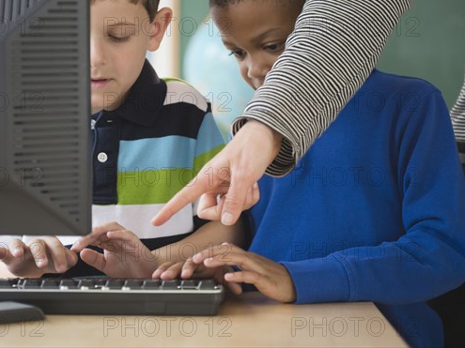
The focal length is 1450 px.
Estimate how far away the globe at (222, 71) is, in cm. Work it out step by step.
Edges: (209, 16), (226, 141)
Real size ≈ 28.6 cm
Size in pixels = √((226 - 209)² + (141 - 16)²) = 126 px
Depth = focal length × real size / size in pixels = 1450 × 28.6 / 126 = 329.1 cm
